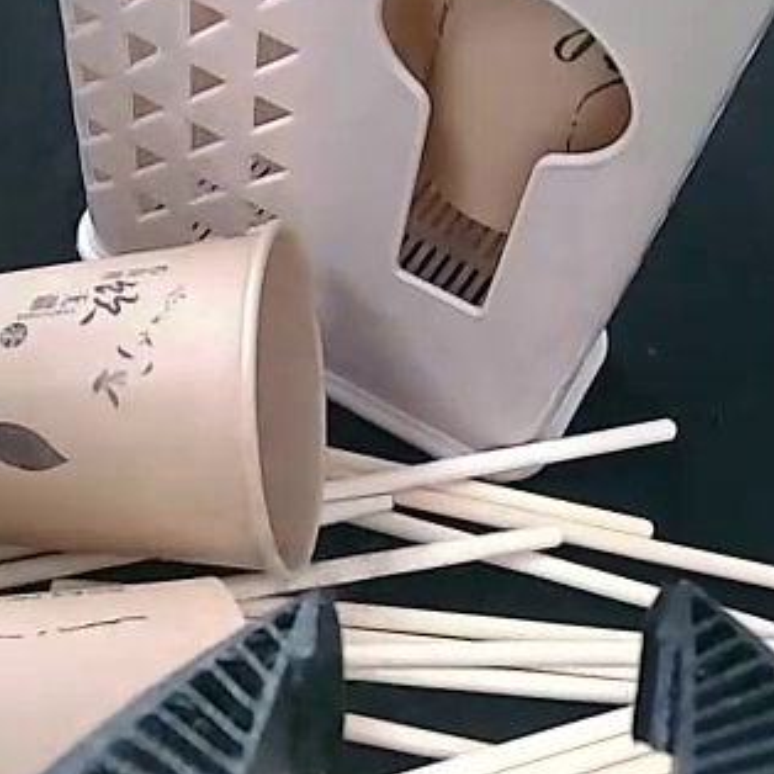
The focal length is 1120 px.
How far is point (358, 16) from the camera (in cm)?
19.5
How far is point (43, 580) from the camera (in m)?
0.24
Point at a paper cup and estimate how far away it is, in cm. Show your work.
Position in the image: (126, 403)
Edge pixels: (58, 267), (100, 550)
Apparent size = √((100 - 58)² + (550 - 267)²) = 286 px
Physical size ≈ 5.4 cm
Depth = focal length × physical size / apparent size = 1120 × 5.4 / 286 = 21.1 cm
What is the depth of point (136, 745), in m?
0.10
